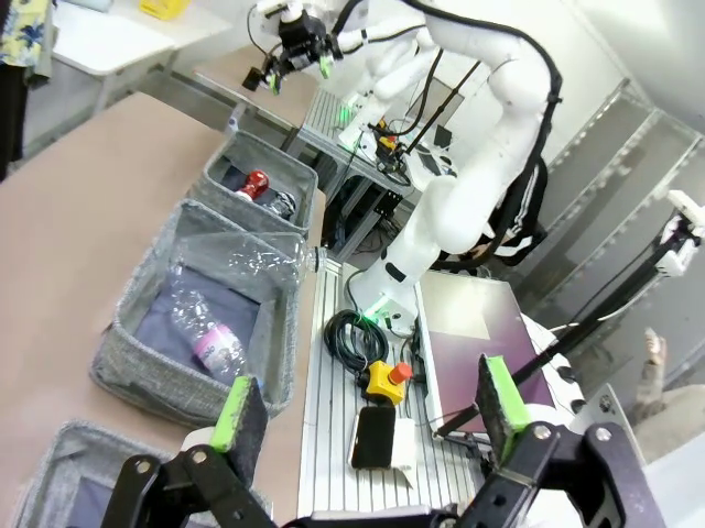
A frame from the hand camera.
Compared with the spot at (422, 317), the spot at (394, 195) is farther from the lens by 1095 millimetres.
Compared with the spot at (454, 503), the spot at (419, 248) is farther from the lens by 167 millimetres.
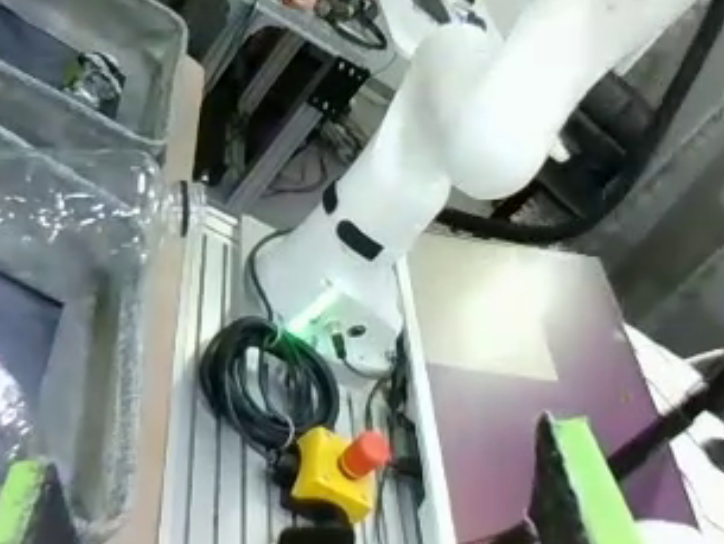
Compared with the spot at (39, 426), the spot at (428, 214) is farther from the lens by 416 millimetres.
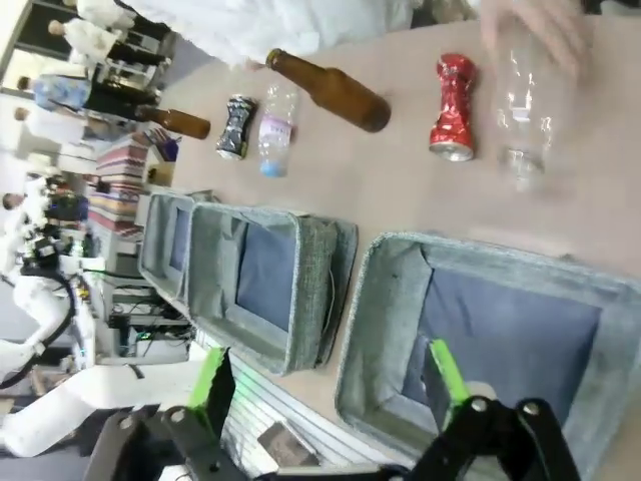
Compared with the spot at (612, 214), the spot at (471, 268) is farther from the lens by 94 millimetres.
